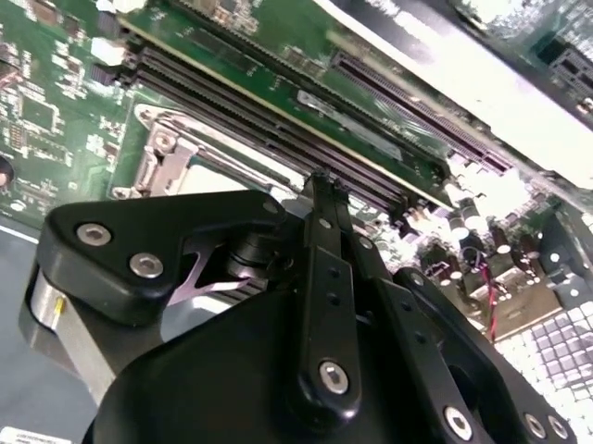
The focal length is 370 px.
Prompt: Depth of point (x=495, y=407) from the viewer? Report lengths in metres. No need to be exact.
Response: 0.08

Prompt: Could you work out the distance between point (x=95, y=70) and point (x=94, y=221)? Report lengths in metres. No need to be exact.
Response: 0.09

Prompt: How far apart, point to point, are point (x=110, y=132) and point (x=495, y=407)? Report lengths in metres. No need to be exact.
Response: 0.18

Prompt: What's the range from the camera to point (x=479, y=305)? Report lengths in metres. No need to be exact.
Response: 0.21

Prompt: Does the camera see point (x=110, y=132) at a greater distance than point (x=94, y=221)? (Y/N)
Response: Y

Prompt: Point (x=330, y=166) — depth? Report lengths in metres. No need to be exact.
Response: 0.17

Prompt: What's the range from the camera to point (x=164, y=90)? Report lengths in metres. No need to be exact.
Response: 0.15

